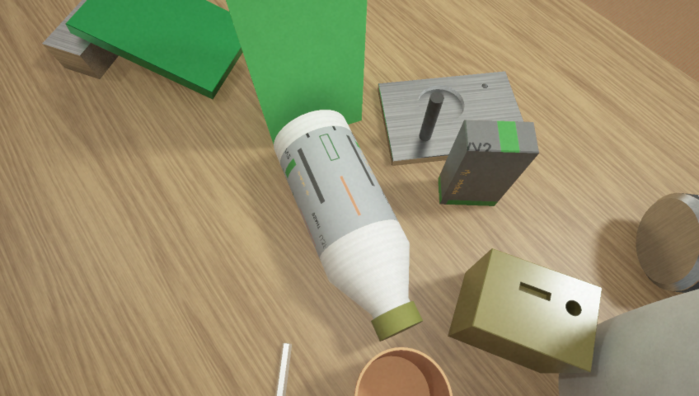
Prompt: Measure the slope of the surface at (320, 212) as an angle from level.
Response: 40°.

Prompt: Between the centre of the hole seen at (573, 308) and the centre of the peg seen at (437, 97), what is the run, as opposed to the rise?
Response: 16 cm.

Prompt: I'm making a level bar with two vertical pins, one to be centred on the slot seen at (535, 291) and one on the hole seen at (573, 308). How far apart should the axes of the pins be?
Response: 2 cm.

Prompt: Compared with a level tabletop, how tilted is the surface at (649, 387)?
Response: 89°.

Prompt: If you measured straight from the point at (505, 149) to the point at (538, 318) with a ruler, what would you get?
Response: 10 cm.

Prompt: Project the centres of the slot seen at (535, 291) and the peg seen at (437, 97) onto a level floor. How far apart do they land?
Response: 15 cm.

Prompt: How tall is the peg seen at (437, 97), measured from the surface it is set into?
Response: 5 cm.

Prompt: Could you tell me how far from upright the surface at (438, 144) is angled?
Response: 90°.

